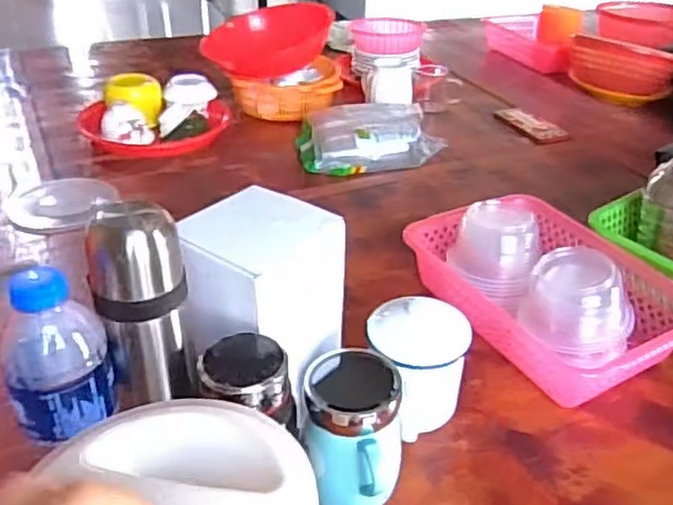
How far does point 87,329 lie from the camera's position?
470mm

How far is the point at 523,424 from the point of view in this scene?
2.118 ft

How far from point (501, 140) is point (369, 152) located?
27.9 centimetres

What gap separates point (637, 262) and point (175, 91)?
33.18 inches

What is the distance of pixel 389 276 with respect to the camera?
2.694 ft

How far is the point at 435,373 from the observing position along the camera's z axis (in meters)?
0.607

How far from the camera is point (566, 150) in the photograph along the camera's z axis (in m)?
1.201

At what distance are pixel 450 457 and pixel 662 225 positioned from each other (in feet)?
1.376

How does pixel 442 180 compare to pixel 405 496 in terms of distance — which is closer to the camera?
pixel 405 496

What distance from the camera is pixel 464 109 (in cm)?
126.1

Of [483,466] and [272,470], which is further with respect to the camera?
[483,466]

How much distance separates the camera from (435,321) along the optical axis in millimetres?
606

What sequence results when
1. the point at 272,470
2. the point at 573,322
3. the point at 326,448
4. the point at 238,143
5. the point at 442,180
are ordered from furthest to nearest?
the point at 238,143, the point at 442,180, the point at 573,322, the point at 326,448, the point at 272,470

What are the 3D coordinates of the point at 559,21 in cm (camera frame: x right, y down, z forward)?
(50.4, -52.1, 146.2)

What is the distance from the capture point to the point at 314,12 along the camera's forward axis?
4.042 feet

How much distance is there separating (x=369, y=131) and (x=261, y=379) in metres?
0.665

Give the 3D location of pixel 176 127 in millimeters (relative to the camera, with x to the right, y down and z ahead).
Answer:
(-270, -215, 1182)

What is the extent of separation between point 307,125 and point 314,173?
0.140 m

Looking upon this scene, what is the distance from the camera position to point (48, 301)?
1.467ft

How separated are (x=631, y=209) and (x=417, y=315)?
41.7cm

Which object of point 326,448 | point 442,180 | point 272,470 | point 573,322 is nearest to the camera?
point 272,470

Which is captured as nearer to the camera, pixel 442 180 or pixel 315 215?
pixel 315 215

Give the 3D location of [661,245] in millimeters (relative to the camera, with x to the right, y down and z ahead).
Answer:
(407, -9, 808)
